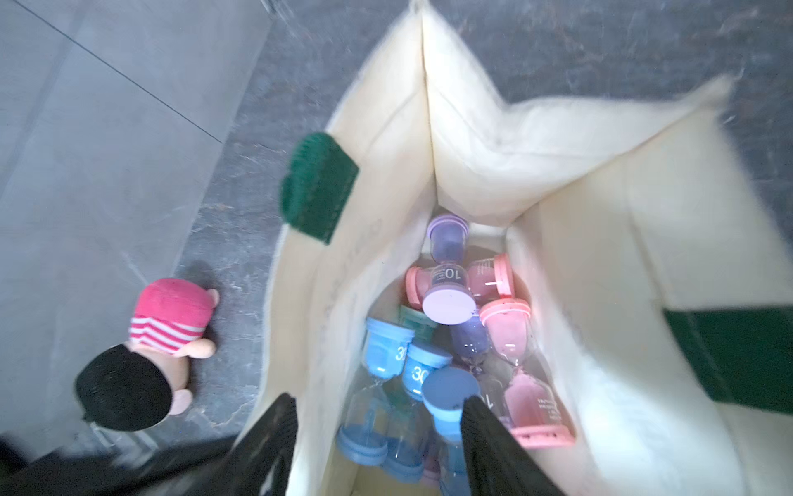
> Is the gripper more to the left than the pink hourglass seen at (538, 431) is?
yes
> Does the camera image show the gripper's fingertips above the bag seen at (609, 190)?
no
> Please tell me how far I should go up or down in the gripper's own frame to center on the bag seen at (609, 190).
up: 5.5 cm
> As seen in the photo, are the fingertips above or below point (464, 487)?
above
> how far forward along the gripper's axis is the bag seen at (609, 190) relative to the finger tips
around 5.6 cm
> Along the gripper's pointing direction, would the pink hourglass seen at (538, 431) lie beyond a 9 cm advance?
no
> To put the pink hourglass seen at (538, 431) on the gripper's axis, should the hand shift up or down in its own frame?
down
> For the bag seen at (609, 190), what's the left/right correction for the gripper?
right: 9.7 cm
